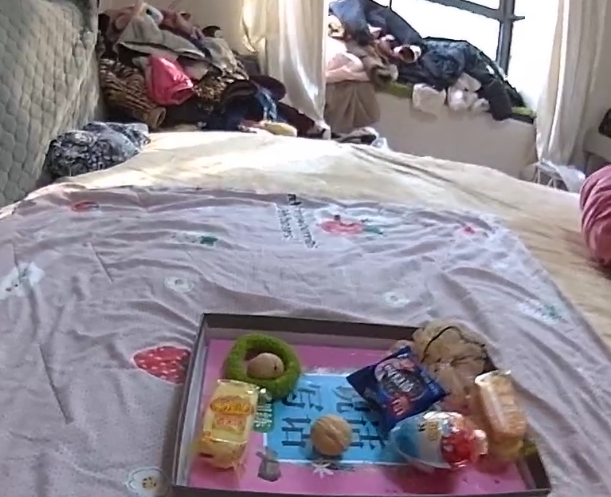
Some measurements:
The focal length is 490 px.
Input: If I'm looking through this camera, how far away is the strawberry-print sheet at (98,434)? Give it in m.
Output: Approximately 0.359 meters.
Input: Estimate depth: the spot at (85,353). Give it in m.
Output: Its depth is about 0.455 meters.
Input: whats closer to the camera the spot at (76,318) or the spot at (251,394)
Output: The spot at (251,394), it seems.
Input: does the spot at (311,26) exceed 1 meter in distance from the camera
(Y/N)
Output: Y
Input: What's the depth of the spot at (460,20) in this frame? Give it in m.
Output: Roughly 3.275 meters from the viewpoint.
